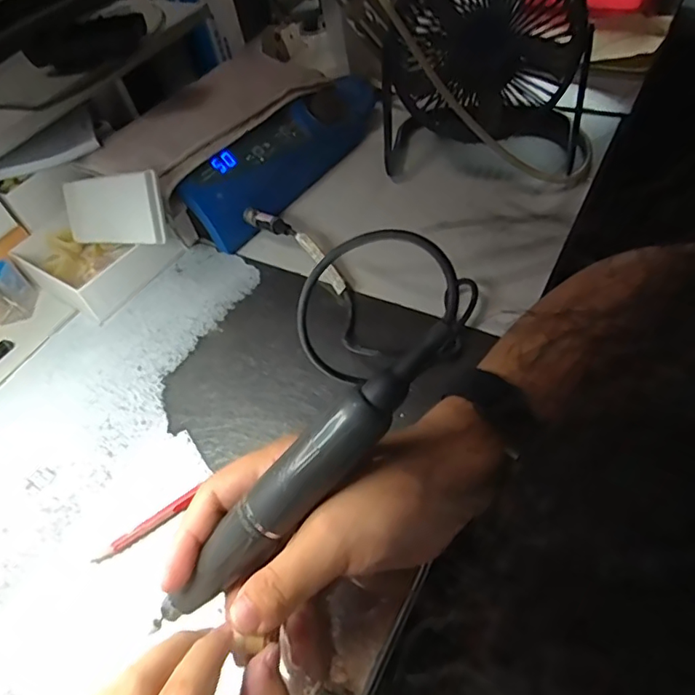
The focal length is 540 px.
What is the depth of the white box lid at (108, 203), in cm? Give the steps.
Edge pixels: (66, 207), (163, 207)
Actual span: about 8.7 cm
Apparent span = 163 - 66 = 97 px
Distance = focal length * actual span / apparent span = 540 * 8.7 / 97 = 48.4 cm
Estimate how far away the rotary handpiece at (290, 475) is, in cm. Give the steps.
Edge pixels: (156, 625), (456, 325)
Actual span: about 19.3 cm
Apparent span = sqrt((456 - 156)^2 + (625 - 325)^2) = 424 px
Distance = focal length * actual span / apparent span = 540 * 19.3 / 424 = 24.6 cm
